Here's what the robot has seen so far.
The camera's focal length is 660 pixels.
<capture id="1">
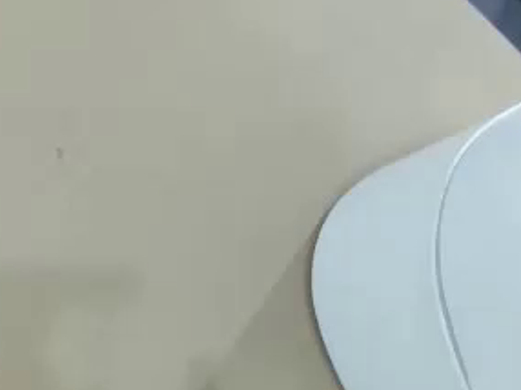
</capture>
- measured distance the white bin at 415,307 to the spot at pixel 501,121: 0.066m
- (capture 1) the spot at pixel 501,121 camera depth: 0.207m
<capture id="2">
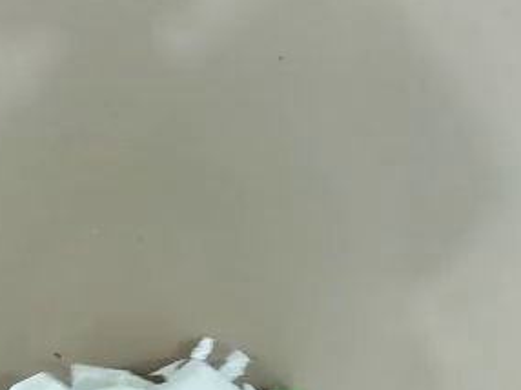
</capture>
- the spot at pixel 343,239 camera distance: 0.136m
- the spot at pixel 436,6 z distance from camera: 0.124m
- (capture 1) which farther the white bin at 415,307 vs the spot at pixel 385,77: the spot at pixel 385,77
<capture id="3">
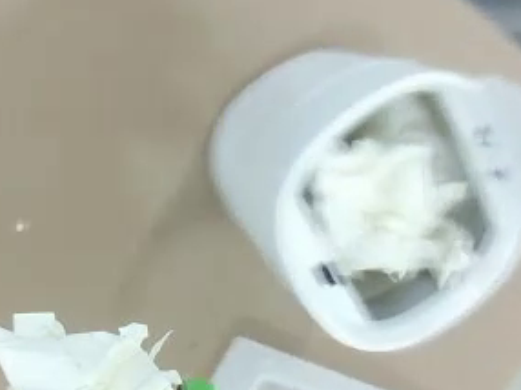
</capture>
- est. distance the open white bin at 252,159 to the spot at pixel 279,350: 0.169m
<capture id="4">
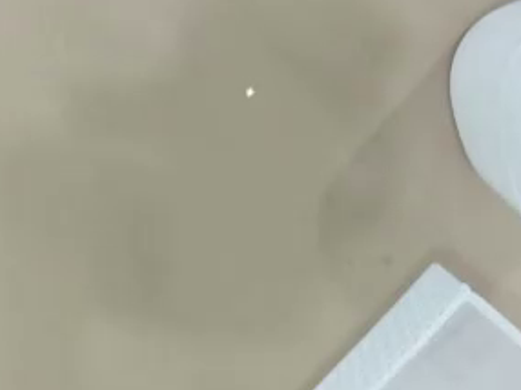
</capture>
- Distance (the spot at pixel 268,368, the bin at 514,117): 0.258m
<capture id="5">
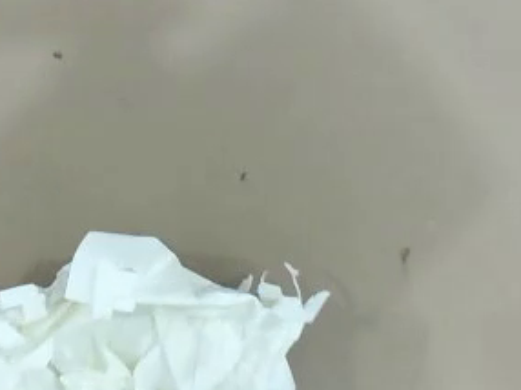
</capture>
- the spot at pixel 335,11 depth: 0.132m
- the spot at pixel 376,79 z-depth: 0.138m
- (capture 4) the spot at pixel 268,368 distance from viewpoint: 0.470m
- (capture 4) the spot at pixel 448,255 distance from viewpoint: 0.448m
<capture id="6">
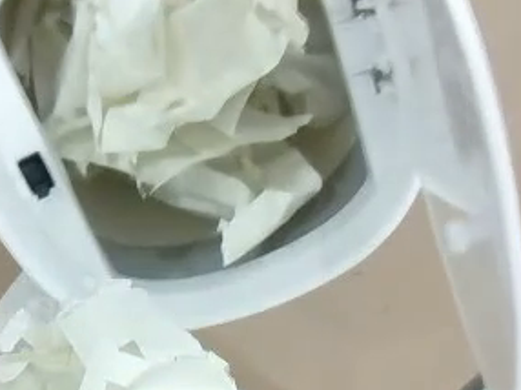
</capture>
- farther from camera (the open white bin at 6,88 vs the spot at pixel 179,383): the open white bin at 6,88
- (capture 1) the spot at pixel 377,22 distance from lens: 0.316m
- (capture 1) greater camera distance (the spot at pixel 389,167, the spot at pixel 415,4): the spot at pixel 415,4
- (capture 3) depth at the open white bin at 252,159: 0.341m
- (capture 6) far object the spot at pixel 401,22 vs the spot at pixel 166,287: the spot at pixel 166,287
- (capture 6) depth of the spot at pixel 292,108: 0.209m
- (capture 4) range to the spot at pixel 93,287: 0.445m
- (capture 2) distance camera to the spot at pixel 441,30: 0.126m
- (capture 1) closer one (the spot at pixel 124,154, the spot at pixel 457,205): the spot at pixel 457,205
